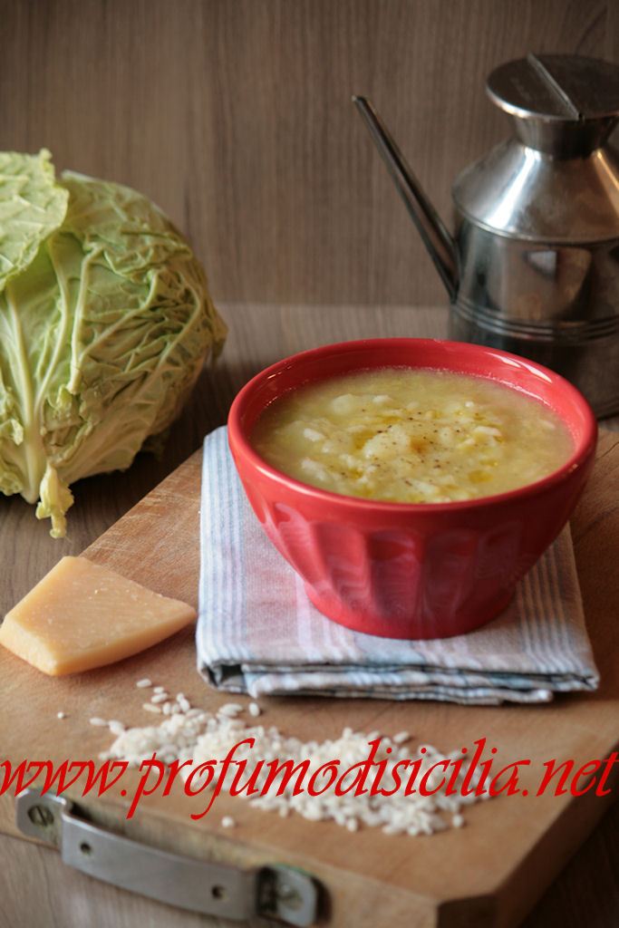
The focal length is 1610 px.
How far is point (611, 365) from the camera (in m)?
0.806
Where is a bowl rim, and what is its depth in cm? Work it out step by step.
Location: (394, 506)
Edges: (227, 422), (594, 428)
Span in pixels = √((594 − 227)² + (428 − 422)²) = 367 px
Real span ≈ 13.9 cm
Depth = focal length × real span ÷ span in pixels = 1610 × 13.9 ÷ 367 = 61.0 cm
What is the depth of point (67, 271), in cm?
75.0
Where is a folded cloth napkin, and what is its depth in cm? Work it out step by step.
Location: (360, 663)
Edges: (201, 588), (596, 674)
Span in pixels = √((596 − 201)² + (674 − 588)²) = 404 px
Real span ≈ 15.4 cm
Depth = focal length × real span ÷ span in pixels = 1610 × 15.4 ÷ 404 = 61.4 cm
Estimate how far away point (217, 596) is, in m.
0.636
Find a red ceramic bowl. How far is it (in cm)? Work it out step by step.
Location: (410, 536)
Edges: (247, 495), (571, 511)
Span in pixels = √((571 − 247)² + (511 − 495)²) = 324 px
Real span ≈ 12.1 cm
Depth = focal length × real span ÷ span in pixels = 1610 × 12.1 ÷ 324 = 60.1 cm
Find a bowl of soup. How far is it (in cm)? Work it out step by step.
Location: (412, 477)
Edges: (236, 468), (585, 482)
Span in pixels = √((585 − 236)² + (482 − 468)²) = 349 px
Real span ≈ 13.2 cm
Depth = focal length × real span ÷ span in pixels = 1610 × 13.2 ÷ 349 = 60.9 cm
